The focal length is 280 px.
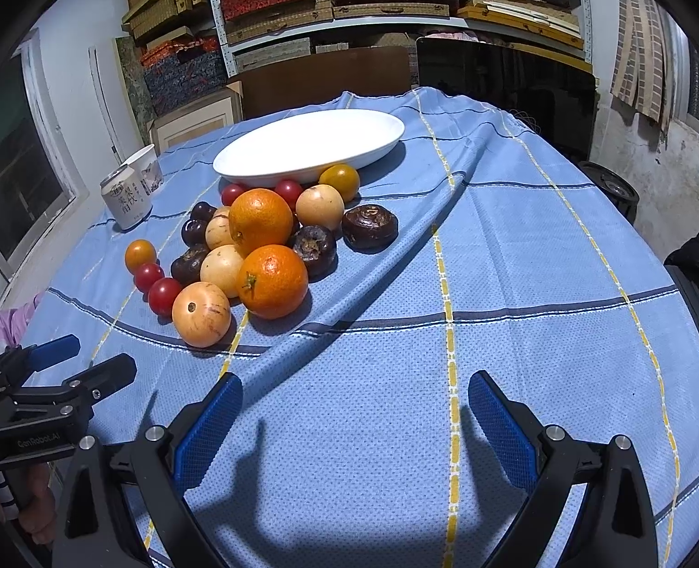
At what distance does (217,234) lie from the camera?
0.664 feet

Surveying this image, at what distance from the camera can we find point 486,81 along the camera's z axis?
7.392 feet

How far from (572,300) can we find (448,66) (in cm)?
355.5

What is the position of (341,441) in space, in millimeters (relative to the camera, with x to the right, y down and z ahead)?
(-4, 77, 121)

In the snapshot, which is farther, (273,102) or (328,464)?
(273,102)

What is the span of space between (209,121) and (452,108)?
49.31 inches

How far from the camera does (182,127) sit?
1.156 metres

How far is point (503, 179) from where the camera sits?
0.260 m

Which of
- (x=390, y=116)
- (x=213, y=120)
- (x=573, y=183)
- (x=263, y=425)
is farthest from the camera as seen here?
(x=213, y=120)

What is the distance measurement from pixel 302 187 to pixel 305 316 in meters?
0.157

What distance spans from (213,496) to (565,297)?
25.2 cm

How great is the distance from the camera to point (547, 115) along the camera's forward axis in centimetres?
136.9

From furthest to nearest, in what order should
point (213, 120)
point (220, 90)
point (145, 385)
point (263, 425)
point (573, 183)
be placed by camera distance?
point (213, 120) → point (220, 90) → point (573, 183) → point (145, 385) → point (263, 425)

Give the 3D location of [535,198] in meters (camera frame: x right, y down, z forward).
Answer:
(0.190, -0.090, 0.233)

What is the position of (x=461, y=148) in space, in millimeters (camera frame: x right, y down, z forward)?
(132, -163, 288)

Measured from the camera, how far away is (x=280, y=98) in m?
1.132

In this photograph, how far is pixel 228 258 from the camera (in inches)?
7.18

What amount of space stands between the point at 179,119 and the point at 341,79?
0.896 meters

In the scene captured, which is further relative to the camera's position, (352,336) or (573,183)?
(573,183)

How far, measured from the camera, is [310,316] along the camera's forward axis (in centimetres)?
17.7

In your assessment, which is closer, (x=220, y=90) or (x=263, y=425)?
(x=263, y=425)

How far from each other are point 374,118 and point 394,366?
37.5cm

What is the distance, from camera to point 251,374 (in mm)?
135
